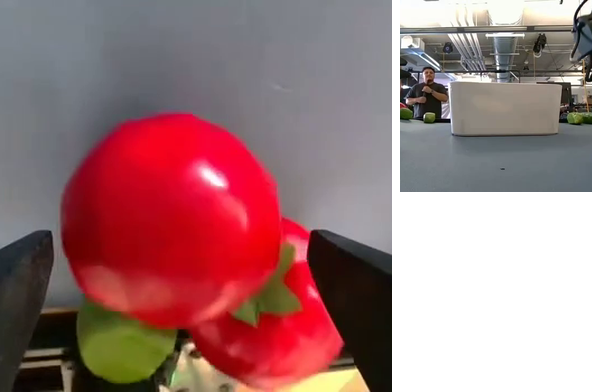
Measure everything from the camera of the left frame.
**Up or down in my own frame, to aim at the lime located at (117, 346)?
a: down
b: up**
a

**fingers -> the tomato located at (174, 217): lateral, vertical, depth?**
Left: 0.2in, up: 0.5in and back: 0.1in.

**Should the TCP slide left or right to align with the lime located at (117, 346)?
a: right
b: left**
b

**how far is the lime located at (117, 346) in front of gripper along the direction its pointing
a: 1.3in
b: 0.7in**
a

